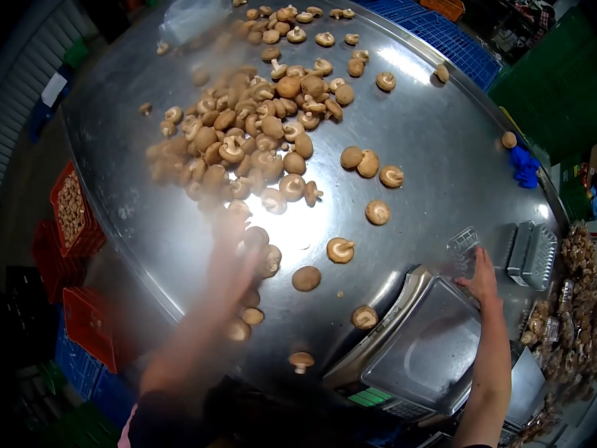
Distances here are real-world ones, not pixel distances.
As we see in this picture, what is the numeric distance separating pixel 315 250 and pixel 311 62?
502mm

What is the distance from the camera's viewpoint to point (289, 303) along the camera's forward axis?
0.463 m

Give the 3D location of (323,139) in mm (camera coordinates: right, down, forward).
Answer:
(55, -194, 503)

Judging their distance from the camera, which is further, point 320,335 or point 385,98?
point 385,98

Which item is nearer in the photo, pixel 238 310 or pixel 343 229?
pixel 238 310

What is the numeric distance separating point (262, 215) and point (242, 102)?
25.3 centimetres

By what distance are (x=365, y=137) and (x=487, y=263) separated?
42.6 cm

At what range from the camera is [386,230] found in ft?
1.572

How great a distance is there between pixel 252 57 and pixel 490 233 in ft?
2.826

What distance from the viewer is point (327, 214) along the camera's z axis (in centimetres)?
48.7

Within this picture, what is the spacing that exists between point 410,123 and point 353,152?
0.215 meters

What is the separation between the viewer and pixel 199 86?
0.508 meters

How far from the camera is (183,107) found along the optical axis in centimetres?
49.9

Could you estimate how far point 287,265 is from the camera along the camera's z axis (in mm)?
475

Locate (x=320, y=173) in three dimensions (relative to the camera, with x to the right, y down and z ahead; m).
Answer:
(0.048, -0.111, 0.496)

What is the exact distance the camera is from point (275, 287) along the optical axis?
0.467 metres

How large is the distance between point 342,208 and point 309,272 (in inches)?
6.16

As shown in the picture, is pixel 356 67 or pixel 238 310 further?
pixel 356 67

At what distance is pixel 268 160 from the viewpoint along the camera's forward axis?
1.494 feet

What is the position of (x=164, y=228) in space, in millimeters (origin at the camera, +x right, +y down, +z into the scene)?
(-314, 13, 475)

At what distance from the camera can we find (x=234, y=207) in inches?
18.53
